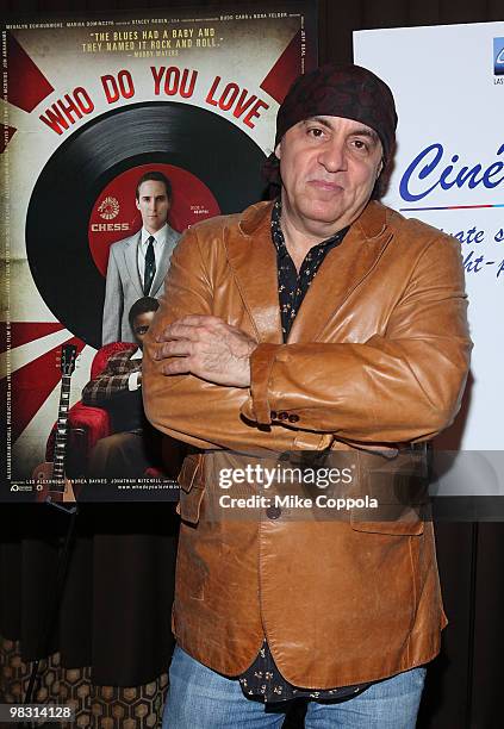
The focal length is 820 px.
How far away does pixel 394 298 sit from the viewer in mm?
1394

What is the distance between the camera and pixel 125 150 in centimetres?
207

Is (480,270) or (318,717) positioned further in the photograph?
(480,270)

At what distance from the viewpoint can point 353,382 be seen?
1.27 metres

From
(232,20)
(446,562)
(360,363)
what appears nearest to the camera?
(360,363)

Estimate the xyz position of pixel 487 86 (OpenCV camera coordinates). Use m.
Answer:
(0.57, -0.67, 1.97)

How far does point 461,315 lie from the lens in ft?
4.50

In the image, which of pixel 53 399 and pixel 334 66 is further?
pixel 53 399

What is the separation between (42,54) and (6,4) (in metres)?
0.54

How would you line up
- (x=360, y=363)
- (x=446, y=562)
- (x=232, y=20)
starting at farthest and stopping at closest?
(x=446, y=562)
(x=232, y=20)
(x=360, y=363)

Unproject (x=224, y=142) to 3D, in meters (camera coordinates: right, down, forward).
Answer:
(-0.07, -0.56, 2.04)

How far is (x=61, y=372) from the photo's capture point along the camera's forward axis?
2.09 metres

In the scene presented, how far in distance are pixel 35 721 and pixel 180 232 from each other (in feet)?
5.08

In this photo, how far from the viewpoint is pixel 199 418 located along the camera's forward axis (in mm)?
1360

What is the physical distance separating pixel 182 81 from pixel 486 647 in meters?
1.81

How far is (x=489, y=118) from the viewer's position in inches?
78.0

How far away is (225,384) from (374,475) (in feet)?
1.10

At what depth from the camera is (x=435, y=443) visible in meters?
2.04

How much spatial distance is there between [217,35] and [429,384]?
116cm

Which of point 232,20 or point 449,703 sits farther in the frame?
point 449,703

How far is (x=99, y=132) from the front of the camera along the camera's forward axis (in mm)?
2068

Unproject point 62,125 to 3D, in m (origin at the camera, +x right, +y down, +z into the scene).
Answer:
(-0.48, -0.60, 2.06)

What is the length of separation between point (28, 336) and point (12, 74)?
0.66 metres
